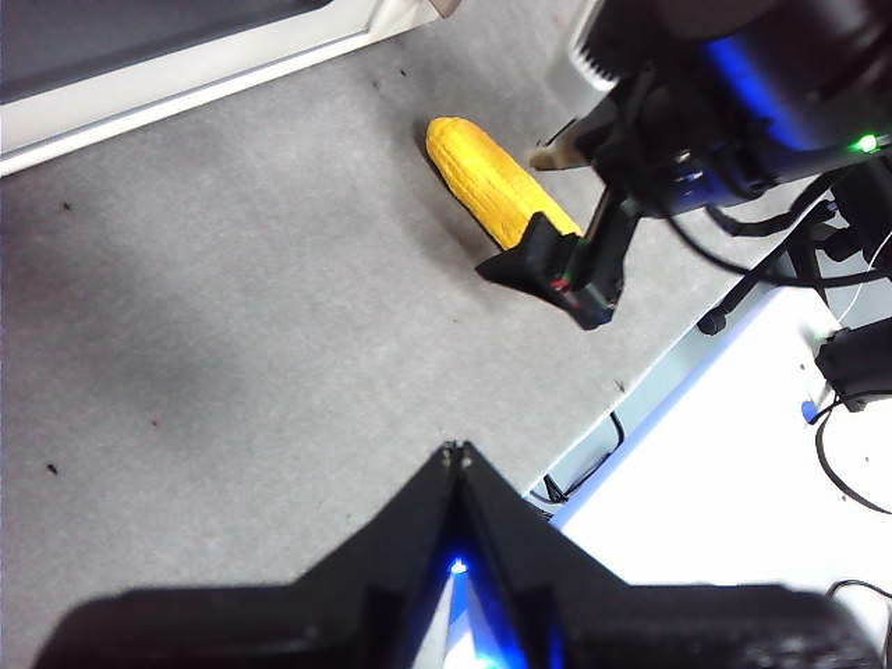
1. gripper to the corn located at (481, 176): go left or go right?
right
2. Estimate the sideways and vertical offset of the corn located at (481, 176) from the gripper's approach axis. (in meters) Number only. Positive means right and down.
(0.014, -0.027)
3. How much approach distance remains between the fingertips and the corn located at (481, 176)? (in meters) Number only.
0.286
